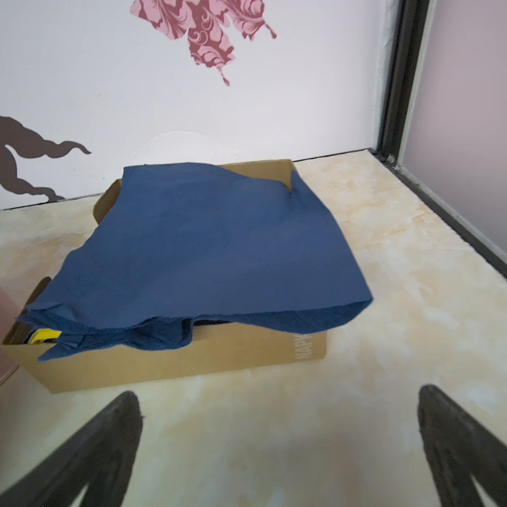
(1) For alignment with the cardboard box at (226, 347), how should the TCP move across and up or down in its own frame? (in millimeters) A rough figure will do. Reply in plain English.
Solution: The sideways and vertical offset from the gripper's axis to the cardboard box at (226, 347) is 37 mm to the left and 55 mm down.
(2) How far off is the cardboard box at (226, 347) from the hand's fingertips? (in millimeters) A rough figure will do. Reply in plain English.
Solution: The cardboard box sits 103 mm from the gripper's fingertips.
